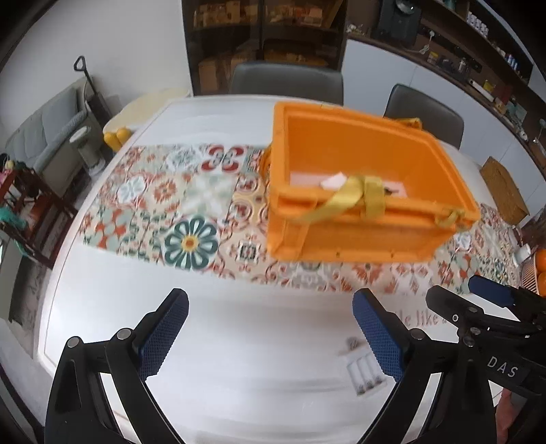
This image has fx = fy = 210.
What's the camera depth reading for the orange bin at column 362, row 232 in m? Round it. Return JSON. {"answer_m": 0.25}
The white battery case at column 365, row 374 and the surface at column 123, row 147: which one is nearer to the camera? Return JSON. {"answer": "white battery case at column 365, row 374"}
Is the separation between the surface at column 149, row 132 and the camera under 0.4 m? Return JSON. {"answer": false}
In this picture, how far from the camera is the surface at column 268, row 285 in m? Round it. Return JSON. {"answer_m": 0.28}
